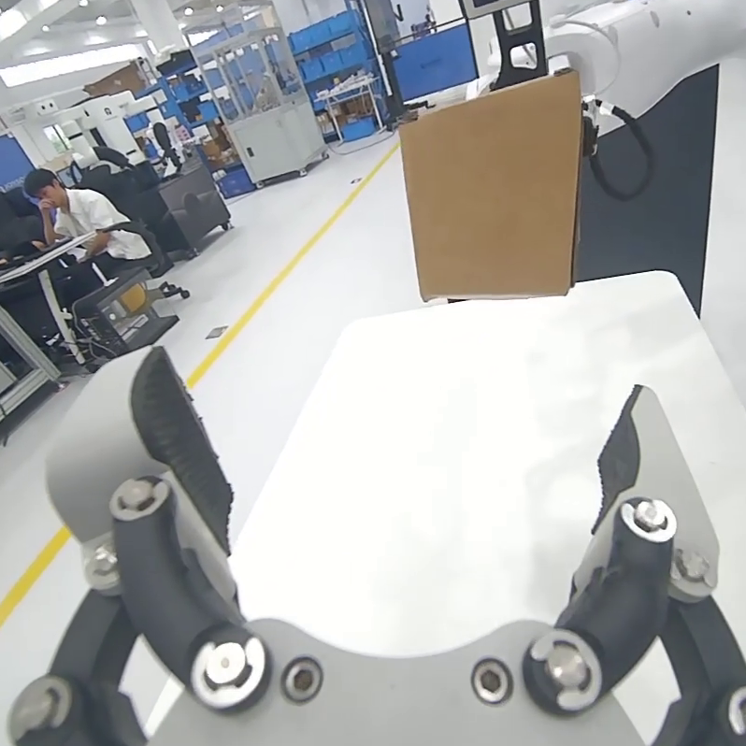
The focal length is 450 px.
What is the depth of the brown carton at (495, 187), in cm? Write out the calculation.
True size ≈ 9.0 cm
Edges: (488, 93), (505, 297)
Apparent size = sqrt((505 - 488)^2 + (297 - 93)^2) = 205 px
Depth = focal length * true size / apparent size = 450 * 9.0 / 205 = 19.8 cm
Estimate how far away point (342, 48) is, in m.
5.621
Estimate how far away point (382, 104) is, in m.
5.856
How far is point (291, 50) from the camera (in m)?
5.719
